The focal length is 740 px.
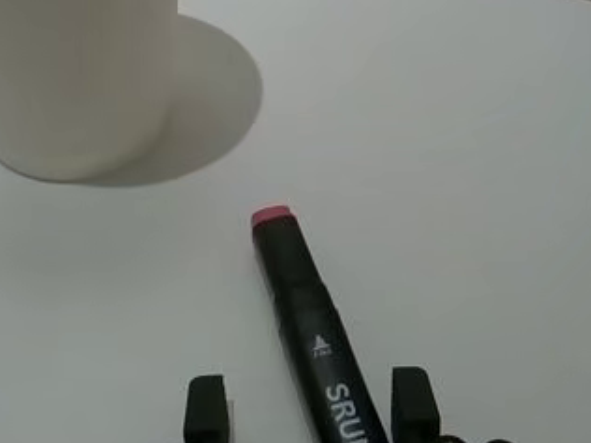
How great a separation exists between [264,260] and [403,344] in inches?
1.76

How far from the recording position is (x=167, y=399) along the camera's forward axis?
192mm

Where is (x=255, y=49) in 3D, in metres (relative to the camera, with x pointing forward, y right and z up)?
(0.275, -0.015, 0.065)

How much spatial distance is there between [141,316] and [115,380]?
2.0 centimetres

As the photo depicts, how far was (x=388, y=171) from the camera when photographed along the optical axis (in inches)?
9.55

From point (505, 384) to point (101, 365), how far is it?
108 millimetres

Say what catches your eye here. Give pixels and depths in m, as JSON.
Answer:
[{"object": "pen", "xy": [317, 344], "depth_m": 0.182}]

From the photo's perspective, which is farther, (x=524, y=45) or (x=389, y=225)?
(x=524, y=45)

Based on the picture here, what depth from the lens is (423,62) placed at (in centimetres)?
27.6

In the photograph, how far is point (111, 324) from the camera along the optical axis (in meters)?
0.205

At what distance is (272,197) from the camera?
0.234 meters

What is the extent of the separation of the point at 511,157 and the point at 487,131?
1.4 cm

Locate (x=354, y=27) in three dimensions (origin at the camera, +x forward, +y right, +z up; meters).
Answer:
(0.287, 0.023, 0.077)

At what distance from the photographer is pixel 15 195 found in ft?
0.752

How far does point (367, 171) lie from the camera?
0.795ft

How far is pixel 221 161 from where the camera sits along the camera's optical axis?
0.792 ft

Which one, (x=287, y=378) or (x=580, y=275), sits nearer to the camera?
(x=287, y=378)

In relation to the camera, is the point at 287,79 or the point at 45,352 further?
the point at 287,79
